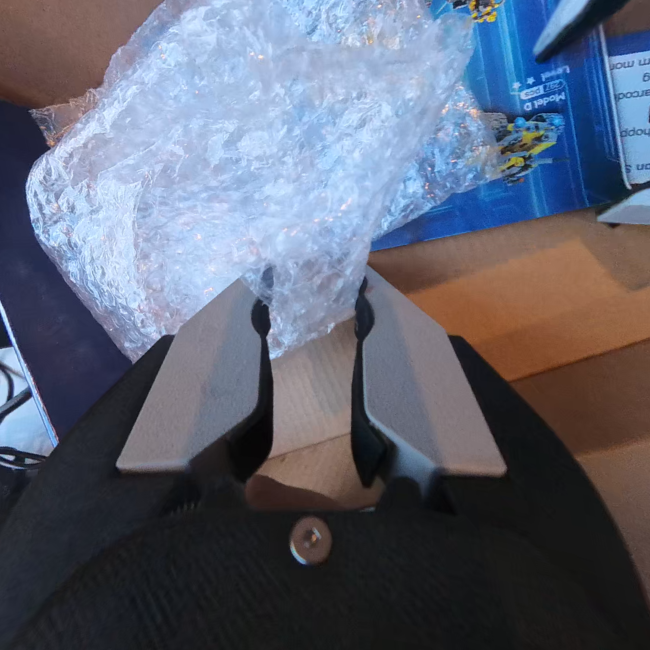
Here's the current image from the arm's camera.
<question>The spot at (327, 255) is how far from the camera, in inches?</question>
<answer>It's about 3.9 inches away.</answer>
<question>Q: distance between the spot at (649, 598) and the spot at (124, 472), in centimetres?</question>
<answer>~19.2 centimetres</answer>
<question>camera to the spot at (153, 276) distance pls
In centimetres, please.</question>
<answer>Maybe 13.2 centimetres.</answer>
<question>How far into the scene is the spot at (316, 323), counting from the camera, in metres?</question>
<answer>Approximately 0.109 metres.</answer>
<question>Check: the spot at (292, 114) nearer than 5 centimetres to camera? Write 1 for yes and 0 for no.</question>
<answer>0</answer>
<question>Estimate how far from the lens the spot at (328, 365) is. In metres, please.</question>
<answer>Around 0.163 metres.</answer>
